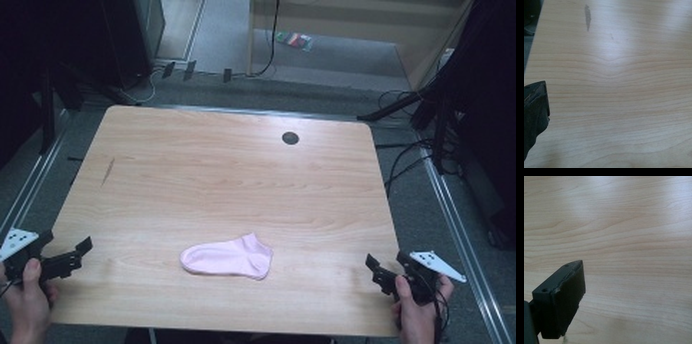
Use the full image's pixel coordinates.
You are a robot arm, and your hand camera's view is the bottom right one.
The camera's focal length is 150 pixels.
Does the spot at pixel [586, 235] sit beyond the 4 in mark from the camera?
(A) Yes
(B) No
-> (A) Yes
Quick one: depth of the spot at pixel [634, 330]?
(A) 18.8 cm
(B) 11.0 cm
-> (B) 11.0 cm
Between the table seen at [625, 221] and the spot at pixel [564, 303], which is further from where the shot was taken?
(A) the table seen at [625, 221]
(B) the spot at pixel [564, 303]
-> (A) the table seen at [625, 221]
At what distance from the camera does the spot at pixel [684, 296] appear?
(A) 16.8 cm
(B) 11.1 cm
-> (B) 11.1 cm
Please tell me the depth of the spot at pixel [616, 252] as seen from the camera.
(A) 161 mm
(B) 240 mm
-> (A) 161 mm
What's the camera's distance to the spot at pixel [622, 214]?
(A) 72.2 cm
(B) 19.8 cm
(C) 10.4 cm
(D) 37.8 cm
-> (B) 19.8 cm
